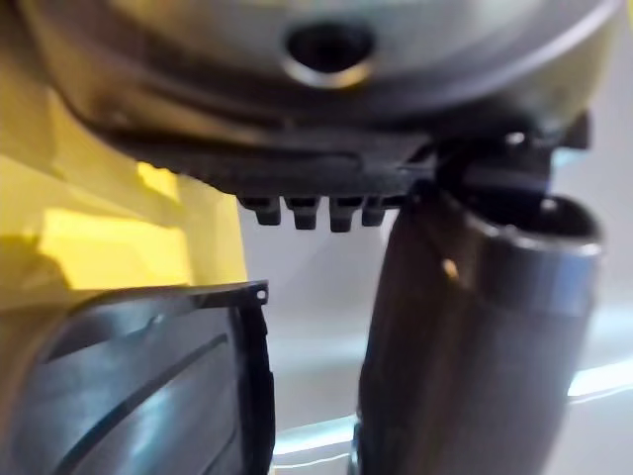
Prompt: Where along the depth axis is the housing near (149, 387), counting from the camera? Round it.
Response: 11 cm

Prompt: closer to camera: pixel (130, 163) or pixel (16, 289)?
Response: pixel (16, 289)

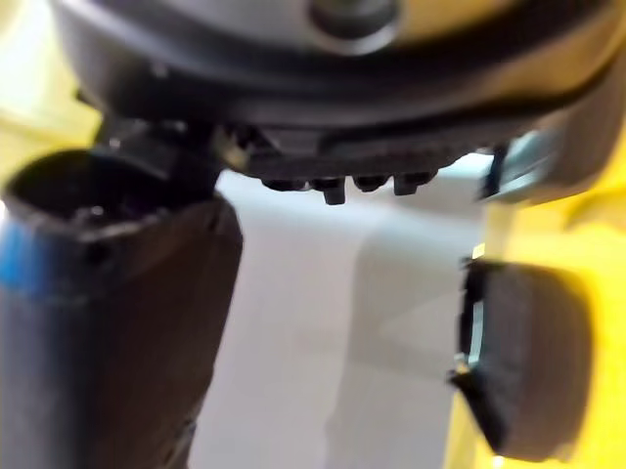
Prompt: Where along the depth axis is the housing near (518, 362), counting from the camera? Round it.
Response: 20 cm

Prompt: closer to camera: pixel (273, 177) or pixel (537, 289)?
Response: pixel (273, 177)

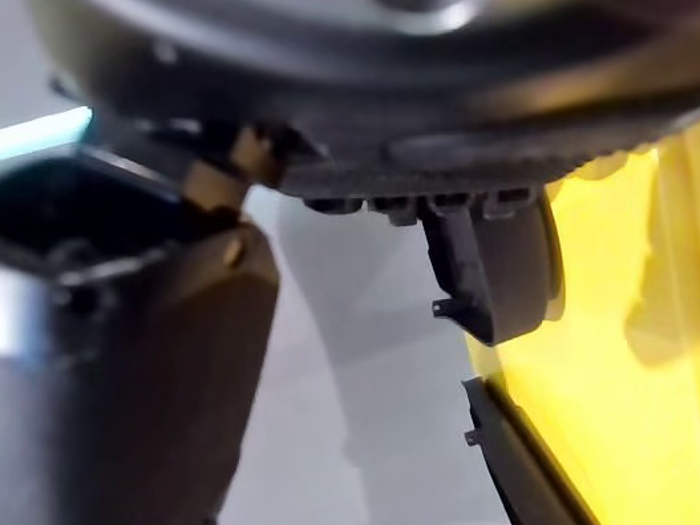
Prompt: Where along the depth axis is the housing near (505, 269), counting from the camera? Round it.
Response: 20 cm

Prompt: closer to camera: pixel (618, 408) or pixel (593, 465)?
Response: pixel (618, 408)

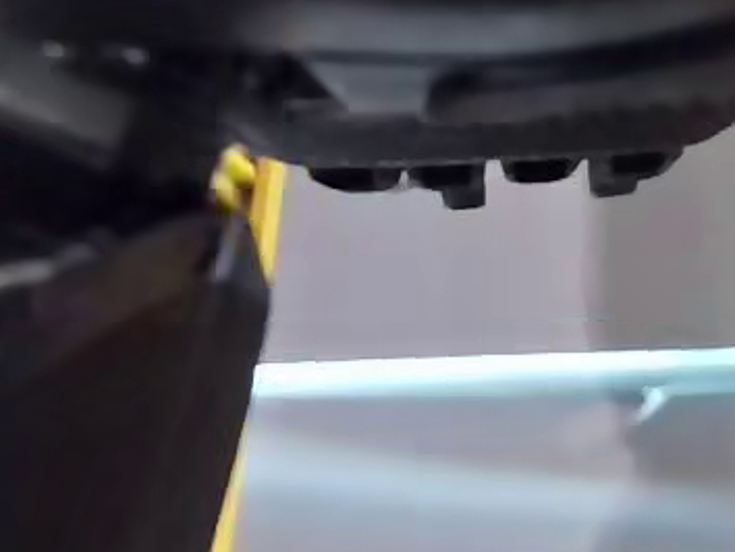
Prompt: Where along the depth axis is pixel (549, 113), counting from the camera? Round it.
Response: 6 cm

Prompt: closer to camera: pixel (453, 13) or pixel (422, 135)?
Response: pixel (453, 13)

